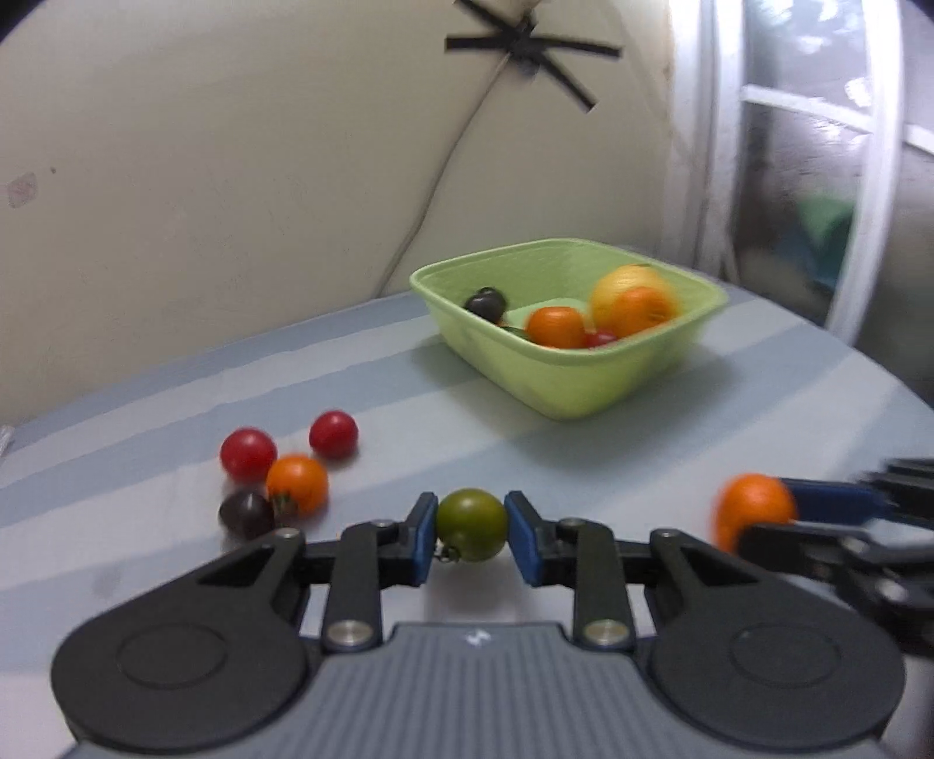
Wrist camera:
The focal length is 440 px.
Suppose you skip the red fruit at (335,433) except when it is farther from the camera than the green tomato at (471,523). Do you skip the red fruit at (335,433)? Format: JSON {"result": "no"}
If a portrait-mode effect kept the foreground crisp and blurred the background, which of the green tomato at (471,523) or the red fruit at (335,433) would end up blurrier? Format: JSON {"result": "the red fruit"}
